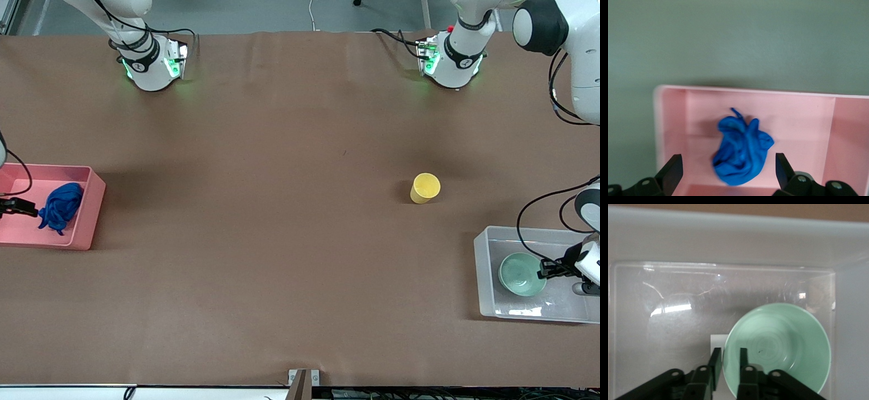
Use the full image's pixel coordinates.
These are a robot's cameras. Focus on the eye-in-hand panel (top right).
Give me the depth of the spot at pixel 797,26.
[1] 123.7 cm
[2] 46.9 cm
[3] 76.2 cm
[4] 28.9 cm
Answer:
[4]
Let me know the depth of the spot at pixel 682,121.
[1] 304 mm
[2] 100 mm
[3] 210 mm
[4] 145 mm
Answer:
[1]
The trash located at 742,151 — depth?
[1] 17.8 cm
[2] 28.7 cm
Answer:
[2]
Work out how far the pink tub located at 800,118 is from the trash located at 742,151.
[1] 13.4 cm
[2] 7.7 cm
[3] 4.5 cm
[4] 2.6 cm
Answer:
[1]
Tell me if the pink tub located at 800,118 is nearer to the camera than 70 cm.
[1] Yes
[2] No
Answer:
[1]
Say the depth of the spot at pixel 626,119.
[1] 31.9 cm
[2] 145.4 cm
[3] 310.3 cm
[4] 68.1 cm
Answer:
[1]
